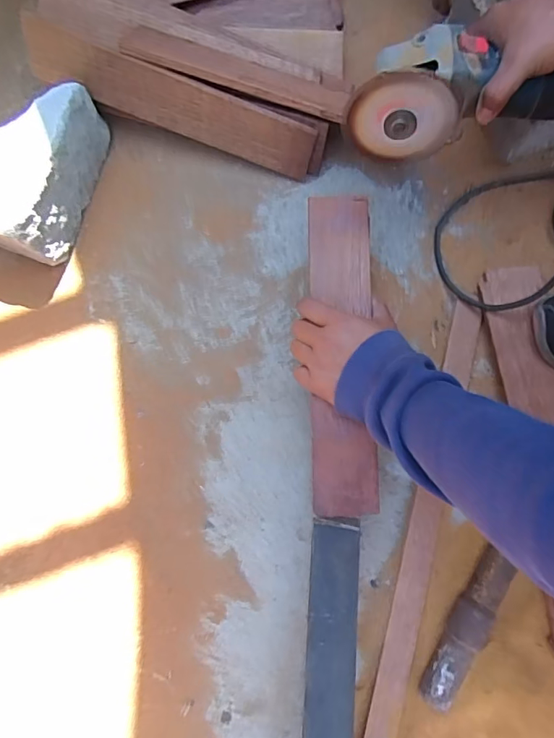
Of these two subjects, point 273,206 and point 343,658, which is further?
point 273,206

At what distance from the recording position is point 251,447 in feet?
1.837

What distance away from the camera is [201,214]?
2.028 ft

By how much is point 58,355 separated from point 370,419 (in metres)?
0.405

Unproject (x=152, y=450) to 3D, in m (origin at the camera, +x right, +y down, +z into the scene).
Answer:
(-0.139, 0.094, 0.570)

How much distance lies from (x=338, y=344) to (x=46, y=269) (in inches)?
15.88

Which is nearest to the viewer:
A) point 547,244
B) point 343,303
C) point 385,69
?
point 385,69

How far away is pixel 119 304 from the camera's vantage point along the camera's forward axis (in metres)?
0.613

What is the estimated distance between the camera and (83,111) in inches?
22.75

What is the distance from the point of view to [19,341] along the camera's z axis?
24.39 inches

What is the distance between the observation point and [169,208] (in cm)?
62.7

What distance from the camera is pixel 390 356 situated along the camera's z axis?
410 mm

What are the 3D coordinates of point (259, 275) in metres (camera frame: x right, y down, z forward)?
(-0.017, -0.115, 0.594)

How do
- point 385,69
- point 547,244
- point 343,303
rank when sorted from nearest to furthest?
1. point 385,69
2. point 343,303
3. point 547,244

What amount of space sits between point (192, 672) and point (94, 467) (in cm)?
24.9

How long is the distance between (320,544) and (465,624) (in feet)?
0.550

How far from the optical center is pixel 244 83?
0.542m

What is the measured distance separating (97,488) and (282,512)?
21.2 centimetres

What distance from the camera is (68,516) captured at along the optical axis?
56.7 centimetres

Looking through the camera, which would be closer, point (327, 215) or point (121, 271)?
point (327, 215)

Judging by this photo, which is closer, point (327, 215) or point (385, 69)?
point (385, 69)

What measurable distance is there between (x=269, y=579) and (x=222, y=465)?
136mm

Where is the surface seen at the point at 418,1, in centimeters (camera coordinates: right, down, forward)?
(20.2, -51.4, 64.6)
